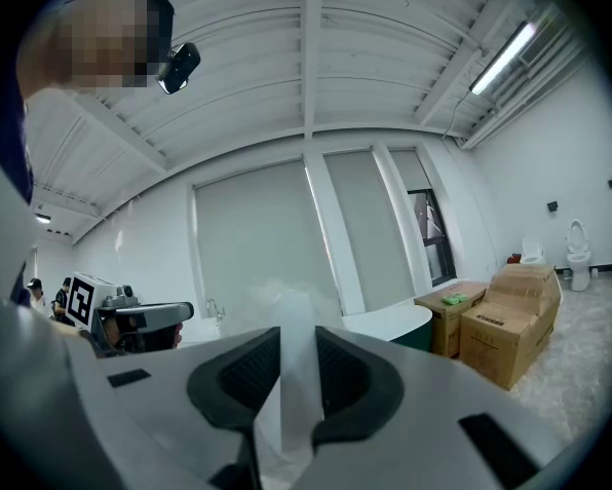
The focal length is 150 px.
Could you estimate how far the spot at pixel (x=380, y=198) is from the camera in feet? 6.0
Let me know the depth of the bathtub. I need it in feet. 3.6
